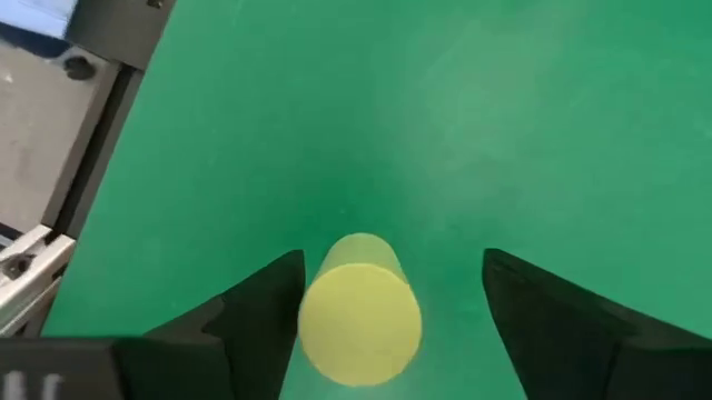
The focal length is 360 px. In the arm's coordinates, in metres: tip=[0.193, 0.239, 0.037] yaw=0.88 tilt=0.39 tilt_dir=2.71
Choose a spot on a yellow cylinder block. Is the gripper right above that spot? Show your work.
Yellow cylinder block: pixel (358, 309)
Going straight down, the gripper lands at: (392, 261)
Offset right in the picture: about -0.007 m
Offset up in the picture: about -0.006 m
Picture right, in the arm's axes = (cos(yaw), sin(yaw)) = (cos(0.88), sin(0.88)) = (0.637, 0.771)
Picture up, in the arm's axes = (-sin(yaw), cos(yaw)) = (-0.771, 0.637)
Move = offset right * picture right + offset up * picture up = -0.007 * (0.637, 0.771) + (-0.006) * (-0.771, 0.637) = (0.000, -0.009) m
Target = tip + move = (0.193, 0.239) + (0.000, -0.009) = (0.193, 0.230) m
Length of the move = sqrt(0.000^2 + (-0.009)^2) = 0.009 m
Lined up (within 0.02 m)? 0.009 < 0.02, so yes
